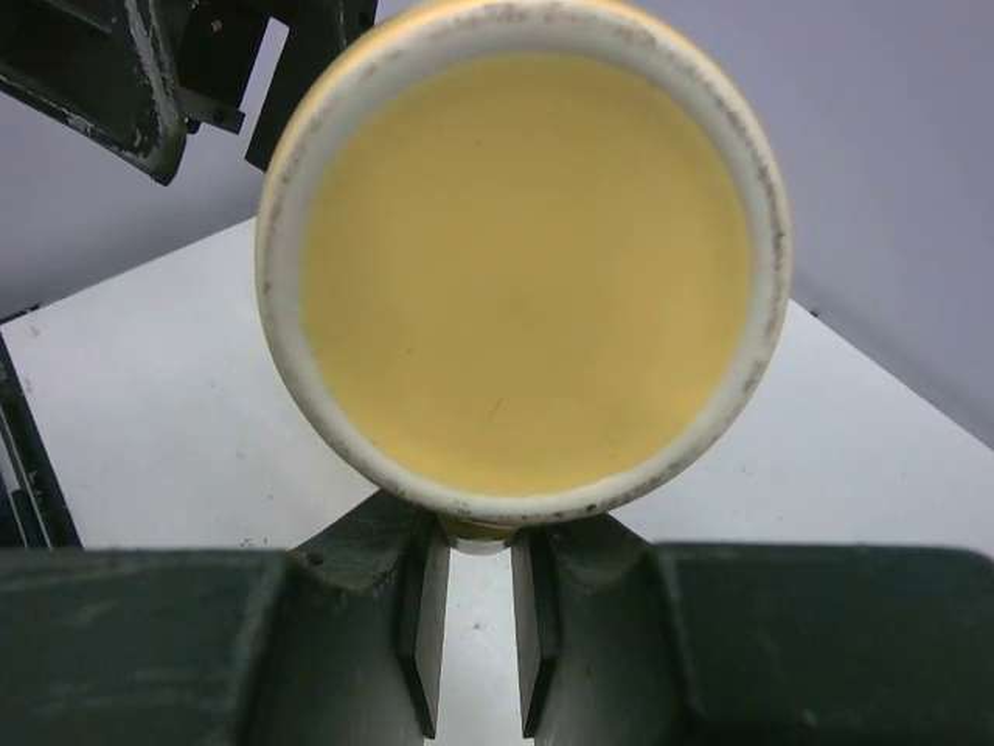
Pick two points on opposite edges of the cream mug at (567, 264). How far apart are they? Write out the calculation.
True size: about 5.7 cm
Edges: (257, 264), (789, 264)
Apparent size = 789 - 257 = 532 px
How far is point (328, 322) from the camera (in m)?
0.065
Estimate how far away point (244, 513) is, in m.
0.511
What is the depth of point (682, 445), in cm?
7.4
